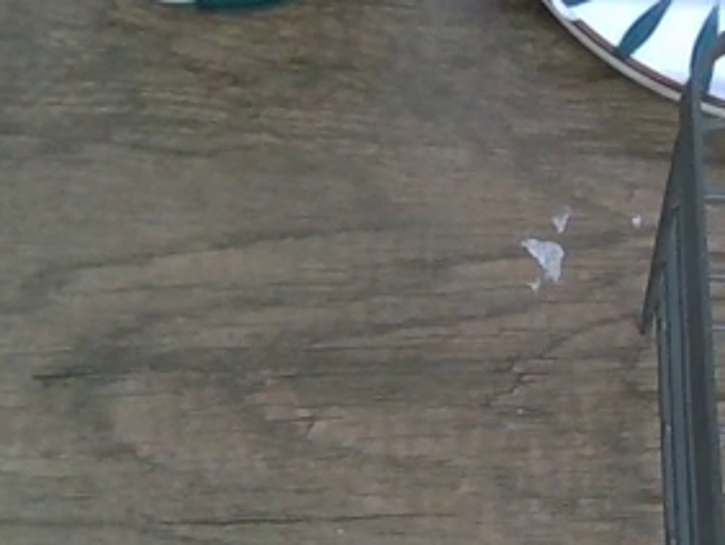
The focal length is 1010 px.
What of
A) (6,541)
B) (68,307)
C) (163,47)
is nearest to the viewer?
(6,541)

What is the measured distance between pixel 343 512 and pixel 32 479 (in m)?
0.084

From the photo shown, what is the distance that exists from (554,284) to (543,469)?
0.057 metres

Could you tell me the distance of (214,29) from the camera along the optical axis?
0.344 meters

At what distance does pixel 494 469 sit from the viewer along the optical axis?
0.946 ft

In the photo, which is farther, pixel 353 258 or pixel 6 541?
pixel 353 258

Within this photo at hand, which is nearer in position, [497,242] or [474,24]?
[497,242]

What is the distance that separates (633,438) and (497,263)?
0.221 ft

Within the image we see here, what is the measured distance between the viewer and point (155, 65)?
339mm

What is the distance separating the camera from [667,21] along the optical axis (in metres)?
0.334

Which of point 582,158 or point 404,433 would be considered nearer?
point 404,433

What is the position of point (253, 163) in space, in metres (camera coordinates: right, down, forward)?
(-0.033, -0.035, 0.325)

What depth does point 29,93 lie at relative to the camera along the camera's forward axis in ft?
1.101

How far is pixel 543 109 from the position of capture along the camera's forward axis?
1.088 feet

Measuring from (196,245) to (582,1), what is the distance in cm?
15.1

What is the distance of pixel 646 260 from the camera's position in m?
0.311

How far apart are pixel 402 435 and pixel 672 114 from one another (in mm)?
142

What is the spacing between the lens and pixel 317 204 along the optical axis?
0.320 metres

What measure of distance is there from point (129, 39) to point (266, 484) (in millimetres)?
154

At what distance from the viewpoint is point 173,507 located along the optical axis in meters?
0.287

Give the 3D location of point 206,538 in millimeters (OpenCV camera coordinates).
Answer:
(-41, 72, 284)

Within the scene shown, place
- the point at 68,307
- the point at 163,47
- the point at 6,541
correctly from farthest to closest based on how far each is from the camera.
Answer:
the point at 163,47 > the point at 68,307 > the point at 6,541

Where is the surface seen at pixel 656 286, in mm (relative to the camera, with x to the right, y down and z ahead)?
(89, 4, 296)
